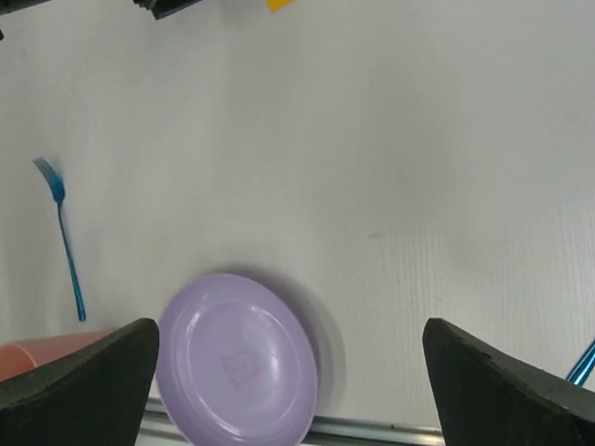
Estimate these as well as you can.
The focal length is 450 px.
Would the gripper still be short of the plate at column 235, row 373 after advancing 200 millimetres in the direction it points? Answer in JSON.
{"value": false}
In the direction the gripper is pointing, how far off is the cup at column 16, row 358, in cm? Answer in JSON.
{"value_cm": 14.3}
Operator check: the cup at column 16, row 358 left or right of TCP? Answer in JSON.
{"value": "left"}
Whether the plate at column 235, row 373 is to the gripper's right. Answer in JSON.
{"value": false}
